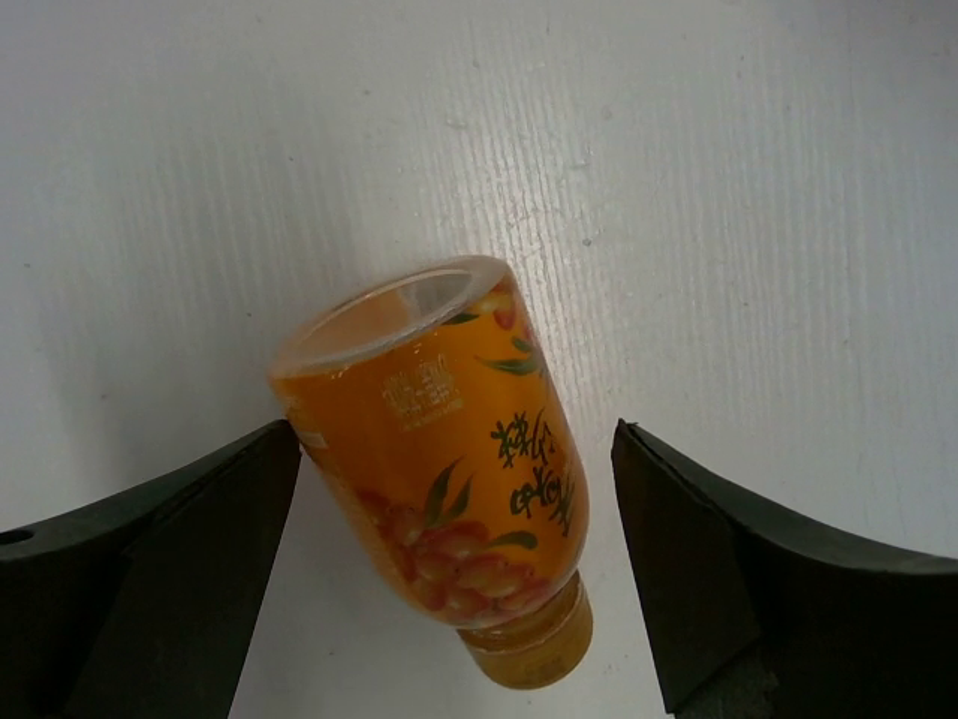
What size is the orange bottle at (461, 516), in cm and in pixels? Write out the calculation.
Real span ≈ 12.2 cm
Edge pixels: (377, 288), (525, 687)
Span in pixels = √((525 - 377)² + (687 - 288)²) = 426 px
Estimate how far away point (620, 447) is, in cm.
14.2
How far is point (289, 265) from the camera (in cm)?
18.1
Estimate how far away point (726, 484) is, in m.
0.100
